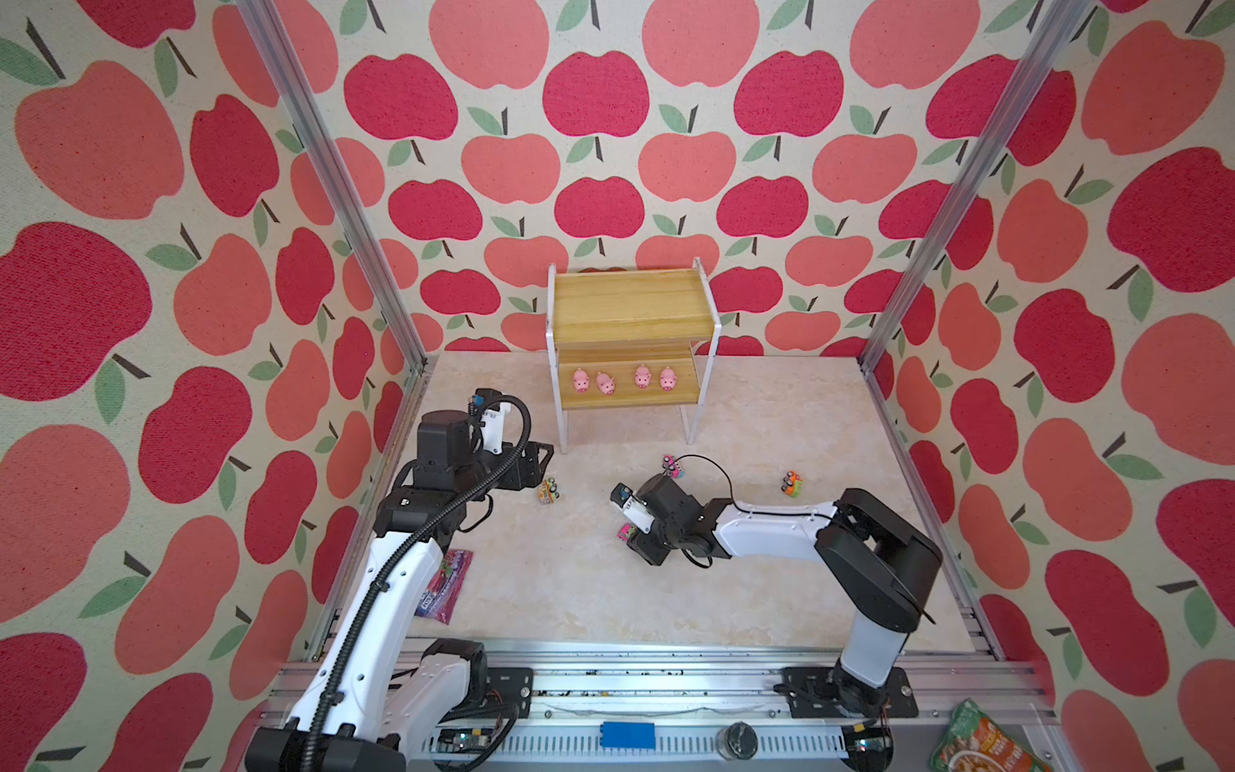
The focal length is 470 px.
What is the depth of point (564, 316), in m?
0.843
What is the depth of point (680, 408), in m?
1.130
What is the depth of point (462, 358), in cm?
123.8
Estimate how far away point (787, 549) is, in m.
0.572
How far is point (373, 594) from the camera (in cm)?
45.2
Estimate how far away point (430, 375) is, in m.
1.214
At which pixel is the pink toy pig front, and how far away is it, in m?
(667, 377), 0.950 m
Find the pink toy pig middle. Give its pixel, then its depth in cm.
(606, 384), 93.6 cm
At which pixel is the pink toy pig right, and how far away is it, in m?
(581, 381), 0.943 m
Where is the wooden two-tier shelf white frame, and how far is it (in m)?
(619, 338), 0.802 m
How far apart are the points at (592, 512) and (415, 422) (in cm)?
48.5
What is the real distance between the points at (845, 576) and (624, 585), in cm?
46.6
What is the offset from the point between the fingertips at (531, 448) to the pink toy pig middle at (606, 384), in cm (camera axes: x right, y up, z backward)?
11.8, 11.2, -16.5
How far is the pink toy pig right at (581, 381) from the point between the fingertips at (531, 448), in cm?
22.0
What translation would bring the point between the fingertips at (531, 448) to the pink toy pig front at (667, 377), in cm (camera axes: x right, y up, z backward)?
24.2, 12.6, -17.9
